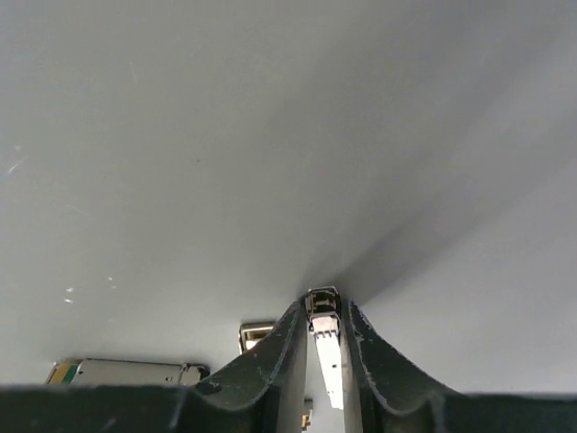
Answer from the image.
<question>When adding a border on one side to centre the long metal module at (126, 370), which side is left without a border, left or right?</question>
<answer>right</answer>
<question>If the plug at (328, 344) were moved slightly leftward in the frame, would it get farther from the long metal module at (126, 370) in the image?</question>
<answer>no</answer>
